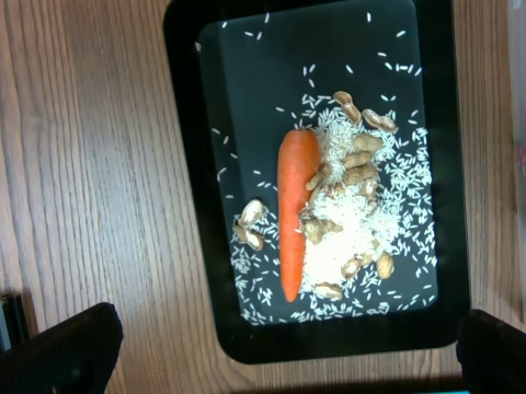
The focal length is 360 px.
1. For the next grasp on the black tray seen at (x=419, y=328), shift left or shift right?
Right.
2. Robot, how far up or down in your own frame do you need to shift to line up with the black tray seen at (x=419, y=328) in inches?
6.1 inches down.
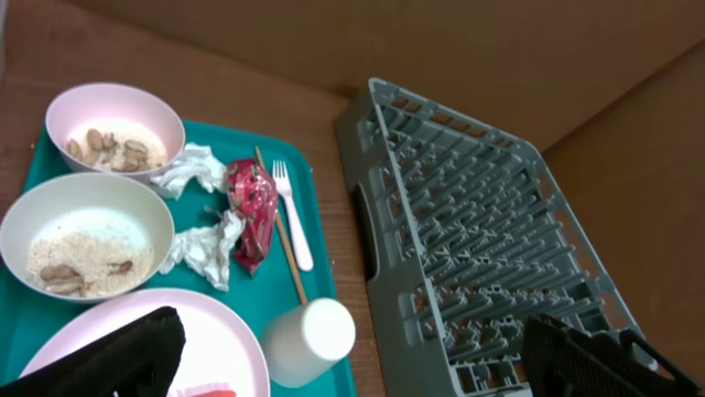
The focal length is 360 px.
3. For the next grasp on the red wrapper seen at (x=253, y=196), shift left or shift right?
Left.
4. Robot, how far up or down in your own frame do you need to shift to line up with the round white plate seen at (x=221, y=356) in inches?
8.2 inches down.
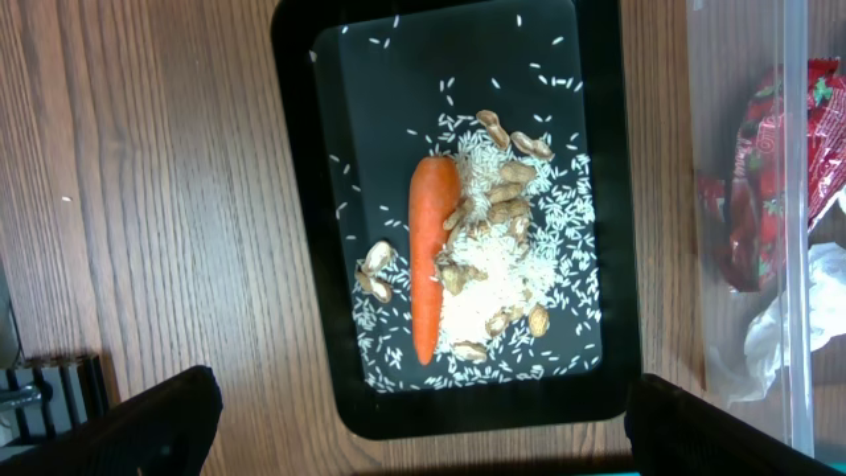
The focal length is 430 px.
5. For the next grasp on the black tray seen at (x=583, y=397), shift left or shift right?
Right.
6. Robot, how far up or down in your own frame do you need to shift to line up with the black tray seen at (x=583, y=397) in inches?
6.1 inches down.
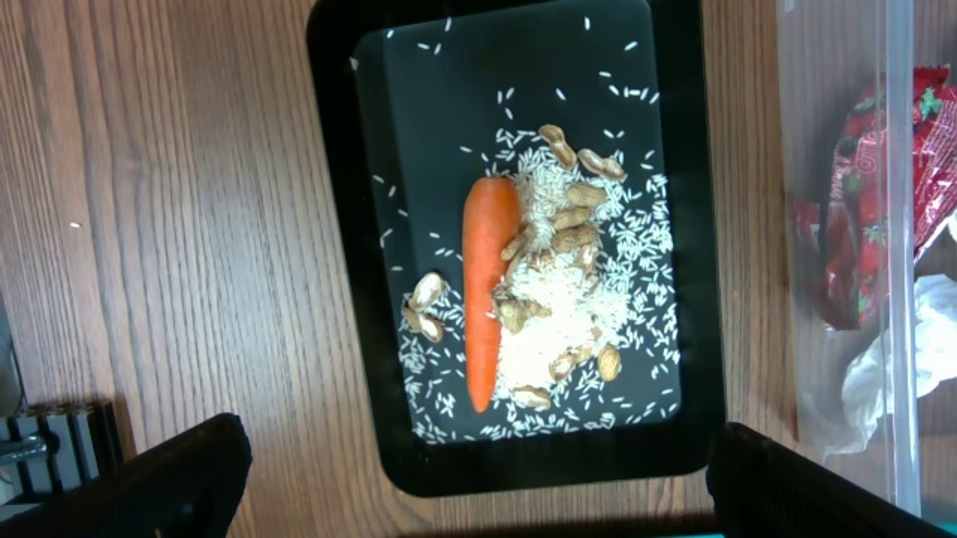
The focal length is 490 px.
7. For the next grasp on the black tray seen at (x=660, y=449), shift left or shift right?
Right.
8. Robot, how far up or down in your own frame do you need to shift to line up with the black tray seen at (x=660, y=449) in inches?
6.1 inches down.
